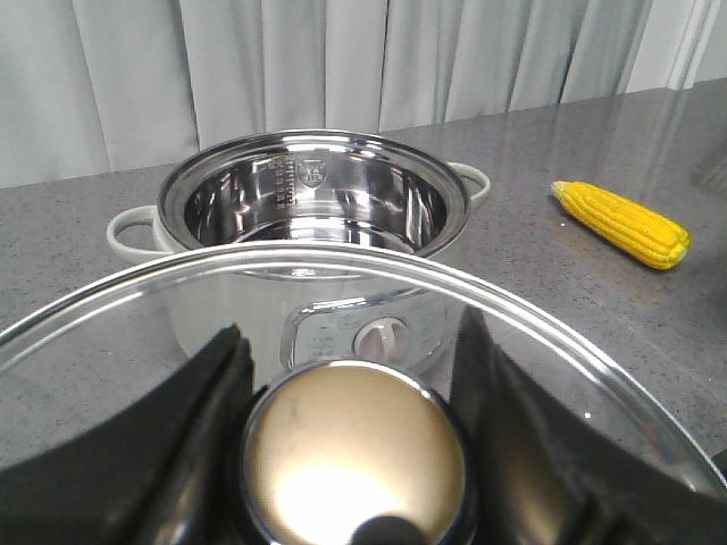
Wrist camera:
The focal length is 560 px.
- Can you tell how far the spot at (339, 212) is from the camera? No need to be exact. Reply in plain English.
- That's 21 inches.
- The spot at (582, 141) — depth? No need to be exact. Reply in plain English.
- Somewhere near 35 inches.
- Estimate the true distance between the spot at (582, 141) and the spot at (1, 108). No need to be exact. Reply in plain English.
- About 32 inches apart.
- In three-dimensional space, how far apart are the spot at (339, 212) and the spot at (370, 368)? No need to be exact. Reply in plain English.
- Approximately 18 inches.
